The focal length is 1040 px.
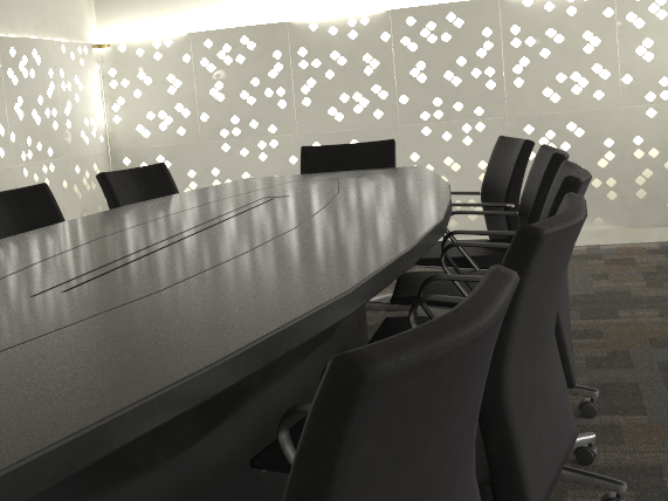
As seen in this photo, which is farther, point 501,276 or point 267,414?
point 267,414

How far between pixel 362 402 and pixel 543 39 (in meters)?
5.10

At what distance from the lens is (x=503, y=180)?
3.75 meters

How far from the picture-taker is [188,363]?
1260 mm

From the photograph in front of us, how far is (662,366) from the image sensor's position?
3443mm

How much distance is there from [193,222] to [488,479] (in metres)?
1.40

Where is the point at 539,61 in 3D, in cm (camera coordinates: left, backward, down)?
(-111, -568, -102)

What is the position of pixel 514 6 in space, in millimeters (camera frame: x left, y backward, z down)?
(-975, -5668, -1325)

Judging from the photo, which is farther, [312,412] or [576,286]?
[576,286]

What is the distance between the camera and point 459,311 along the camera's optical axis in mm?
1002

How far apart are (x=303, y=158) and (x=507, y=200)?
1.20 meters

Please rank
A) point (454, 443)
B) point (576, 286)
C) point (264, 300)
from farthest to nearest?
1. point (576, 286)
2. point (264, 300)
3. point (454, 443)

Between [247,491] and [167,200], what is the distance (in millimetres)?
1732

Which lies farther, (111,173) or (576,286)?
(576,286)

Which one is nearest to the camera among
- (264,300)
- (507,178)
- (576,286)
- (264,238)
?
(264,300)

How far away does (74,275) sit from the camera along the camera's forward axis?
2031 mm

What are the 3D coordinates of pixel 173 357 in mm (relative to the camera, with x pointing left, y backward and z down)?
(201, -1295, 134)

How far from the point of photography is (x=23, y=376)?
1.26m

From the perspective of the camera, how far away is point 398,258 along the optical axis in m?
1.95

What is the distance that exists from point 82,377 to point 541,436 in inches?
29.9

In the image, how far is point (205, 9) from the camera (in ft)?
20.2

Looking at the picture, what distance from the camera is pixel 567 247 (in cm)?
163

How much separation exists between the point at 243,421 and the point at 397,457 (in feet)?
3.47
